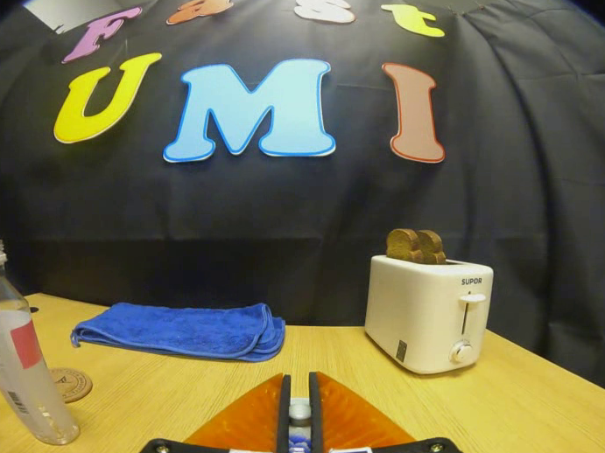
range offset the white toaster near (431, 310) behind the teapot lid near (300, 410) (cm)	19.1
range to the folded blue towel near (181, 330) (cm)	38.8
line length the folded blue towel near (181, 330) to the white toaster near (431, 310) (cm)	36.7
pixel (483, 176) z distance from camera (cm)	57.2
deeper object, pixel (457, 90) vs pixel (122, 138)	pixel (457, 90)
